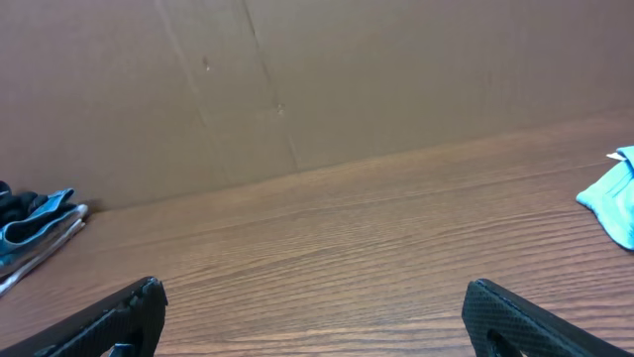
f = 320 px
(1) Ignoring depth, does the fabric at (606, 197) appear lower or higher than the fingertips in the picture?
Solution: Higher
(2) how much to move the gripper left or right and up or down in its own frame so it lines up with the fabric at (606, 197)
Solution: 32.2cm right / 9.6cm down
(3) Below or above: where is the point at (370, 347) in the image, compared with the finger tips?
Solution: Below
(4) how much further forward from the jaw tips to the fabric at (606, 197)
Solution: Around 24.2cm
